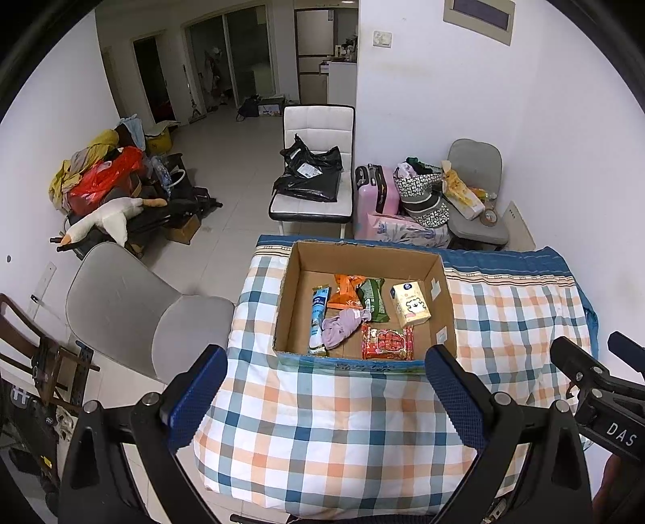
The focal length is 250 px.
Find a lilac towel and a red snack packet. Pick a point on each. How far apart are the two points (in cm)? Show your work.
Lilac towel: at (337, 328), depth: about 46.3 cm
Red snack packet: at (379, 342), depth: about 46.6 cm
Offset across the image: about 9.0 cm
Depth offset = 46.6 - 46.3 = 0.3 cm
Total distance = sqrt(offset across the image^2 + depth offset^2) = sqrt(9.0^2 + 0.3^2) = 9.0 cm
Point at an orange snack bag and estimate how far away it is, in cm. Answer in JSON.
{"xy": [346, 297], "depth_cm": 51.0}
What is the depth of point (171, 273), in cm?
146.9
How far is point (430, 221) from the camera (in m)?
1.183
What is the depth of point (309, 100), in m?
3.166
